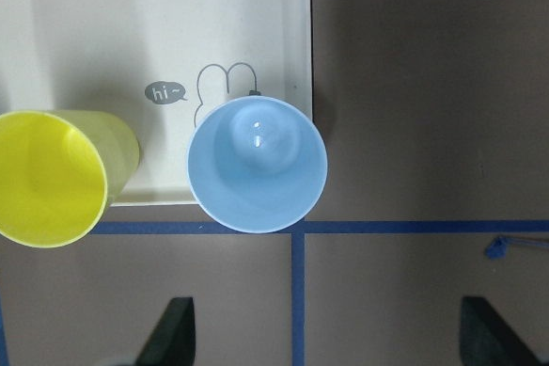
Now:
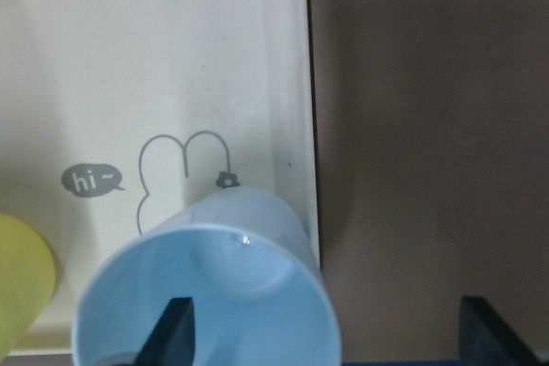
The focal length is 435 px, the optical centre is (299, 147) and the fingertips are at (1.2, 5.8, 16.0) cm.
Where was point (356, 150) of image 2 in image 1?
[339, 79]
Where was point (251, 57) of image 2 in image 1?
[273, 15]
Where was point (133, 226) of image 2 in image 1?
[191, 124]
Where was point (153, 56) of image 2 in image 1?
[209, 11]
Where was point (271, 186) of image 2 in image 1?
[282, 101]
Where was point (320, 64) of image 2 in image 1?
[316, 22]
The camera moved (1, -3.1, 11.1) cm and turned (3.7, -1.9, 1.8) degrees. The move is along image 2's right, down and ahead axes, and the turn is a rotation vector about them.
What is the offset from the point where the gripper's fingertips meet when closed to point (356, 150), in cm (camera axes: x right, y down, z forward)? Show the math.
In image 1: (339, 79)
Lens distortion: small
Without the rotation = (339, 79) rotated by (-3.7, 1.9, -1.8) degrees = (352, 106)
Disparity in y = 106 - 150 = -44 px
Pixels from centre = 106 - 147 = -41 px
Depth = (focal length * move down - pixels from centre * move ahead) / disparity = (435 * (-3.1) - (-41) * 11.1) / (-44) = (-1348.5 - (-455.1)) / (-44) = -893.4 / (-44) = 20.3 cm
Right of the camera = (x - centre x) * depth / focal length = (356 - 299) * 20.3 / 435 = 2.7 cm
Down from the camera = (y - centre y) * depth / focal length = (150 - 147) * 20.3 / 435 = 0.1 cm
Offset = (right, down, depth) - fingertips = (2.7, 0.1, 20.3) - (1.2, 5.8, 16.0) = (1.5, -5.7, 4.3) cm
Is that point where the fingertips would close? no
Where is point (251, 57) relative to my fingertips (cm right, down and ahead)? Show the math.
In image 1: (273, 15)
Lens distortion: small
Without the rotation = (273, 15) rotated by (-3.7, 1.9, -1.8) degrees = (284, 46)
Disparity in x = 284 - 251 = 33 px
Pixels from centre = 284 - 299 = -15 px
Depth = (focal length * move right - pixels from centre * move ahead) / disparity = (435 * 1 - (-15) * 11.1) / 33 = (435 - (-166.5)) / 33 = 601.5 / 33 = 18.2 cm
Right of the camera = (x - centre x) * depth / focal length = (251 - 299) * 18.2 / 435 = -2.0 cm
Down from the camera = (y - centre y) * depth / focal length = (57 - 147) * 18.2 / 435 = -3.8 cm
Offset = (right, down, depth) - fingertips = (-2.0, -3.8, 18.2) - (1.2, 5.8, 16.0) = (-3.2, -9.6, 2.2) cm
Is that point where the fingertips would close? no
